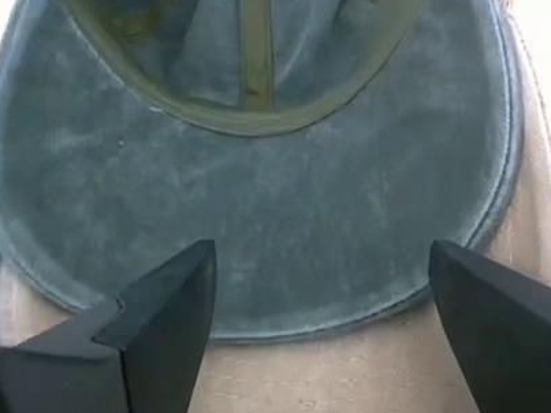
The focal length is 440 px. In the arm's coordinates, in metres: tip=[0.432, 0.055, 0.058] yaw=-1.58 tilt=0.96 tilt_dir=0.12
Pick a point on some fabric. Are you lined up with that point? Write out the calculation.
Fabric: pixel (376, 374)
Where the gripper would land if lowered vertically: (332, 287)
Gap right in the image ≈ 0.010 m
Gap up in the image ≈ -0.024 m
Image right, in the arm's axes = (cos(yaw), sin(yaw)) = (cos(-1.58), sin(-1.58)) = (-0.009, -1.000)
Image up, in the arm's axes = (-sin(yaw), cos(yaw)) = (1.000, -0.009)
Move = gap right · image right + gap up · image up = 0.010 · (-0.009, -1.000) + (-0.024) · (1.000, -0.009) = (-0.024, -0.010) m
New position = tip + move = (0.432, 0.055) + (-0.024, -0.010) = (0.408, 0.045) m
Length of the move = √((-0.024)² + (-0.010)²) = 0.026 m
Lined up (within 0.02 m)? 0.026 ≥ 0.02, so no
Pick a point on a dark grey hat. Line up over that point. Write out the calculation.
Dark grey hat: pixel (250, 96)
Where the gripper would land if lowered vertically: (332, 287)
Gap right in the image ≈ -0.031 m
Gap up in the image ≈ 0.091 m
Image right, in the arm's axes = (cos(yaw), sin(yaw)) = (cos(-1.58), sin(-1.58)) = (-0.009, -1.000)
Image up, in the arm's axes = (-sin(yaw), cos(yaw)) = (1.000, -0.009)
Move = gap right · image right + gap up · image up = -0.031 · (-0.009, -1.000) + 0.091 · (1.000, -0.009) = (0.091, 0.030) m
New position = tip + move = (0.432, 0.055) + (0.091, 0.030) = (0.523, 0.085) m
Length of the move = √(0.091² + 0.030²) = 0.096 m
Lined up already (within 0.02 m)? 0.096 ≥ 0.02, so no
